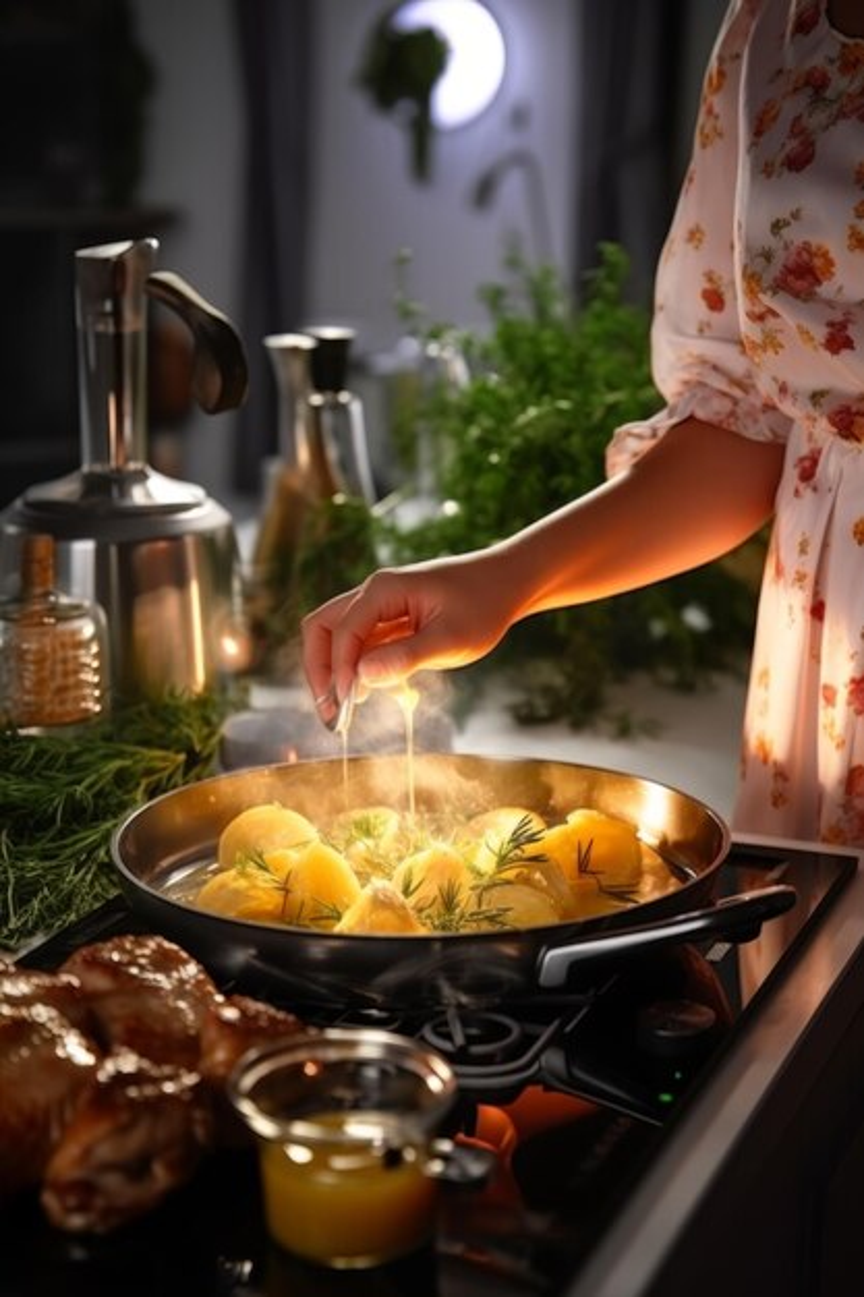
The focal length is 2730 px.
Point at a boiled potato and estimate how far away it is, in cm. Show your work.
Pixel: (262, 831)
Edges: (218, 846), (309, 821)
Size in the image = sqrt((309 - 218)**2 + (846 - 821)**2) = 94 px
Actual size ~ 4.7 cm
Distance = focal length * actual size / size in the image = 2730 * 4.7 / 94 = 136.5 cm
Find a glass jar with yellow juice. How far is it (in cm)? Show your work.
Pixel: (349, 1142)
Edges: (324, 1030), (378, 1264)
Size in the image = sqrt((378 - 324)**2 + (1264 - 1030)**2) = 240 px
Actual size ~ 9.5 cm
Distance = focal length * actual size / size in the image = 2730 * 9.5 / 240 = 108.1 cm
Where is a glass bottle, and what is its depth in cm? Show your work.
Pixel: (309, 496)
Edges: (289, 678), (330, 330)
Size in the image = sqrt((330 - 289)**2 + (678 - 330)**2) = 350 px
Actual size ~ 24.5 cm
Distance = focal length * actual size / size in the image = 2730 * 24.5 / 350 = 191.1 cm
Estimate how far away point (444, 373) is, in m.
2.11
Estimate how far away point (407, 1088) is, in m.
1.09
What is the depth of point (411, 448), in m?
2.16
